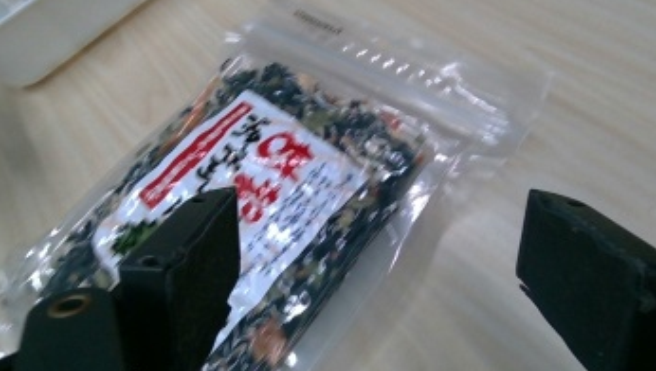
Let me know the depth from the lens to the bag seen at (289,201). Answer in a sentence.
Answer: Relative to the camera, the bag seen at (289,201) sits at a depth of 19.9 cm.
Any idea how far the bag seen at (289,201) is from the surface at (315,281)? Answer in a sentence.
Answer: A string stretched from the bag seen at (289,201) to the surface at (315,281) would measure 4.0 cm.
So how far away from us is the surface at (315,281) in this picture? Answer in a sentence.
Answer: Looking through the camera, the surface at (315,281) is about 18.4 cm away.
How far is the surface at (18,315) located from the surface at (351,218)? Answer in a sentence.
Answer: As the crow flies, the surface at (18,315) to the surface at (351,218) is 19.8 cm.
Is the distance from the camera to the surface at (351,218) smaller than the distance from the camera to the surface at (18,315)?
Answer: Yes
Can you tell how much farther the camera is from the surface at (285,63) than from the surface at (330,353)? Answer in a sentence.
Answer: Subtracting the depth of the surface at (330,353) from that of the surface at (285,63) gives 8.0 cm.
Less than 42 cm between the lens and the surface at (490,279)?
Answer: Yes
